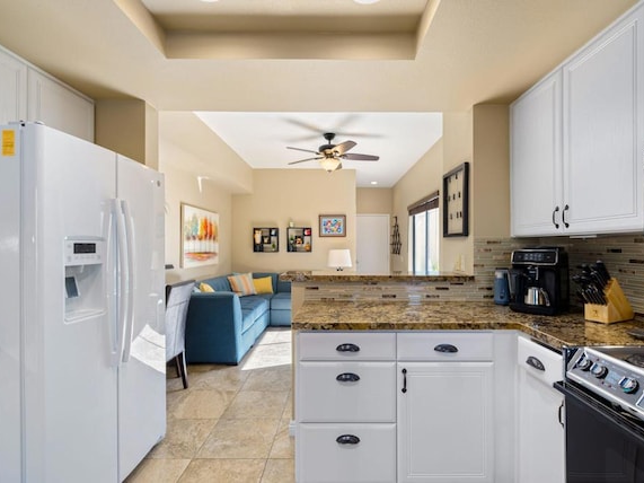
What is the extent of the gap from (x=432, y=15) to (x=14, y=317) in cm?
208

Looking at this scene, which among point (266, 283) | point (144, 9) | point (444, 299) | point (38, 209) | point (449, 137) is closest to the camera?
point (38, 209)

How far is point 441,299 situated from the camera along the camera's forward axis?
7.61 ft

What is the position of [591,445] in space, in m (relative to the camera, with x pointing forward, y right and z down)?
(1.13, 0.89, 0.67)

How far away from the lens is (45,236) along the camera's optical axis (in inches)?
55.0

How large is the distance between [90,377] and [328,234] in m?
4.97

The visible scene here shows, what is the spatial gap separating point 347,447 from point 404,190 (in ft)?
18.5

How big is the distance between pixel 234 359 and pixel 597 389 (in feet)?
10.7

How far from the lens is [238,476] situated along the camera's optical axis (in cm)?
199

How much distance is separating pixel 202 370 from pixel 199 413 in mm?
930

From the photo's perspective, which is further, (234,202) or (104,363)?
(234,202)

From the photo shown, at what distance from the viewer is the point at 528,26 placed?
1.52 metres

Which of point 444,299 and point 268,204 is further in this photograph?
point 268,204

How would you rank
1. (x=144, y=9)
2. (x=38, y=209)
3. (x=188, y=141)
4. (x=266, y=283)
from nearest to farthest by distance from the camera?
1. (x=38, y=209)
2. (x=144, y=9)
3. (x=188, y=141)
4. (x=266, y=283)

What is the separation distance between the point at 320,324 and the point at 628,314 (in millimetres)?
1525

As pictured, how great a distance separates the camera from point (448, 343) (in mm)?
1699

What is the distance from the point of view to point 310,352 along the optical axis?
1714 millimetres

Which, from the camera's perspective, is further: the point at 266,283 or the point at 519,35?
the point at 266,283

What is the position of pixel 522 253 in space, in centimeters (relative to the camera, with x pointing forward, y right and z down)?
(200, 116, 7)

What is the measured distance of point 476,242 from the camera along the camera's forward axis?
2.32 meters

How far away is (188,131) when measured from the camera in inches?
144

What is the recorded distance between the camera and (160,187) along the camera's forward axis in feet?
7.25

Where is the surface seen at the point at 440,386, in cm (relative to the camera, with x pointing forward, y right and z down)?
(169, 58, 70)
